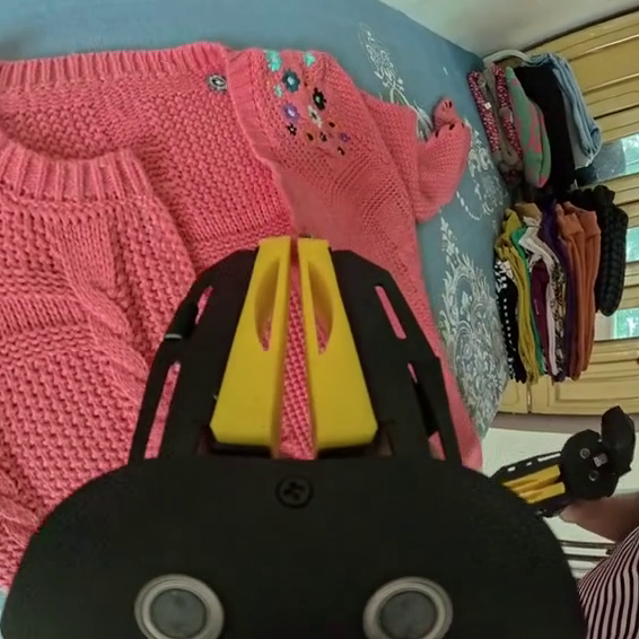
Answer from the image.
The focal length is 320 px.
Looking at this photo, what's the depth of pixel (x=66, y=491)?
168 mm

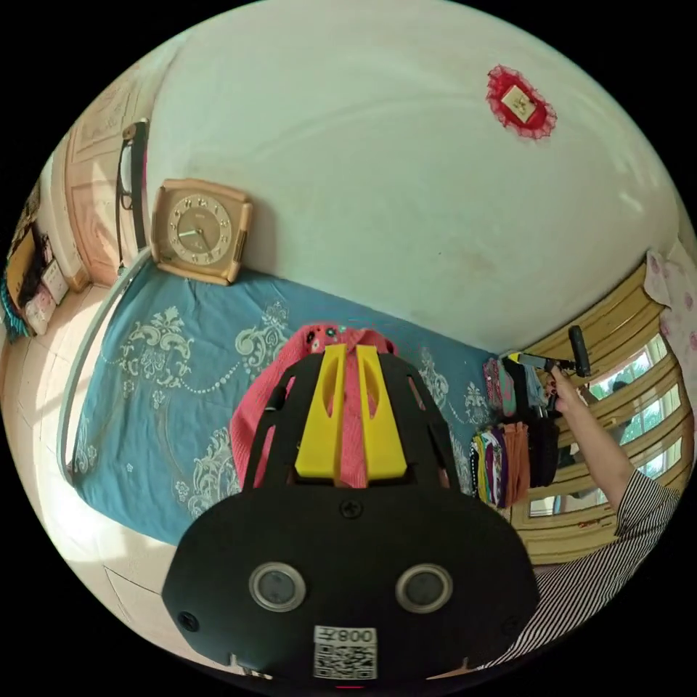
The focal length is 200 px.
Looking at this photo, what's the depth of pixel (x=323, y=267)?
818 mm

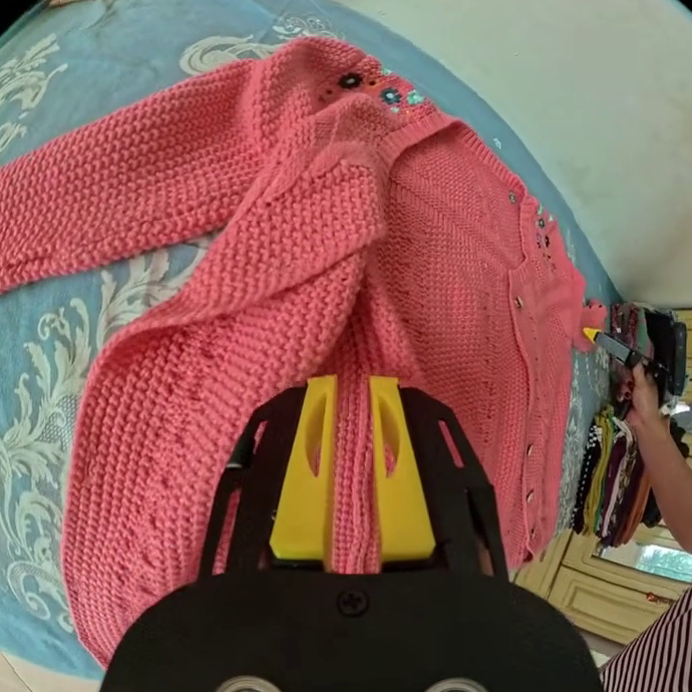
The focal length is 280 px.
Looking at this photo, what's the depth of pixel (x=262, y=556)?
54 mm

